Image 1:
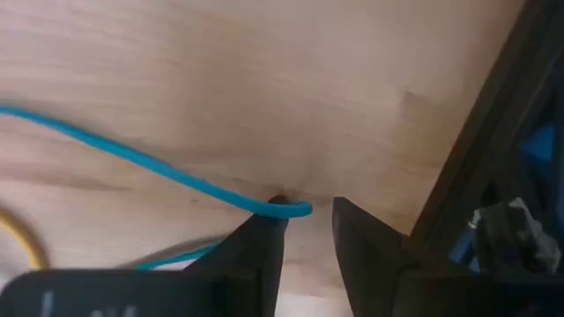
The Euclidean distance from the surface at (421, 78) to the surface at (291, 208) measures 6.3 centimetres.
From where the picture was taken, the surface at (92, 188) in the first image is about 8.6 centimetres away.
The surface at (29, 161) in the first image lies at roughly 7.9 centimetres from the camera.
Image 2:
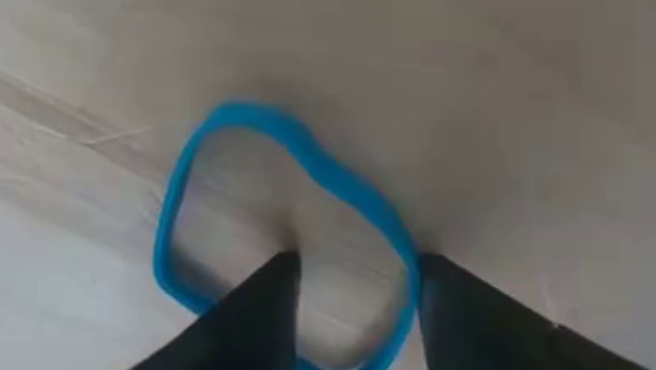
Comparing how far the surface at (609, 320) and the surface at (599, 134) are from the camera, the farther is the surface at (609, 320).
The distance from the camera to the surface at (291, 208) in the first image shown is 9.7 centimetres.
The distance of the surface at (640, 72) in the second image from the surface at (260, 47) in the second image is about 5.9 centimetres.
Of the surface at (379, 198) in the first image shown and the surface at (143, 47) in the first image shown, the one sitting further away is the surface at (379, 198) in the first image shown.
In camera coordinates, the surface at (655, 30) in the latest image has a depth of 8.3 centimetres.
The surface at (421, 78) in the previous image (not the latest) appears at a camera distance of 9.8 centimetres.
